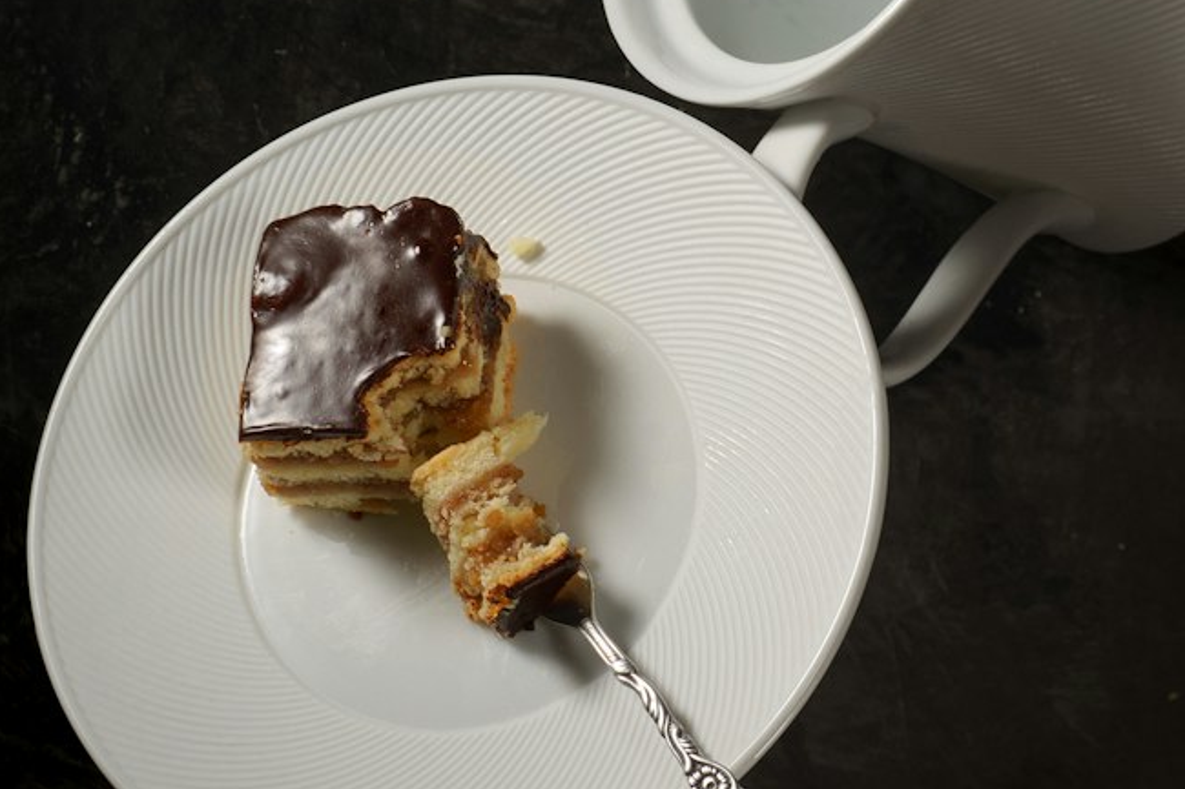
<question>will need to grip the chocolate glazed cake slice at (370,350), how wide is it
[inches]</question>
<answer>2.4 inches wide.</answer>
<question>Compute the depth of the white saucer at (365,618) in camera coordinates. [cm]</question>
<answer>It's about 62.8 centimeters away.</answer>
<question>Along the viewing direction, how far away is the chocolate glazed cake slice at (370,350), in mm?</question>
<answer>Its depth is about 603 millimeters.</answer>
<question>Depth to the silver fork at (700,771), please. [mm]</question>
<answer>Estimated at 586 millimeters.</answer>
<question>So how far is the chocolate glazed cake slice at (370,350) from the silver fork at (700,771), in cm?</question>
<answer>Around 11.5 centimeters.</answer>
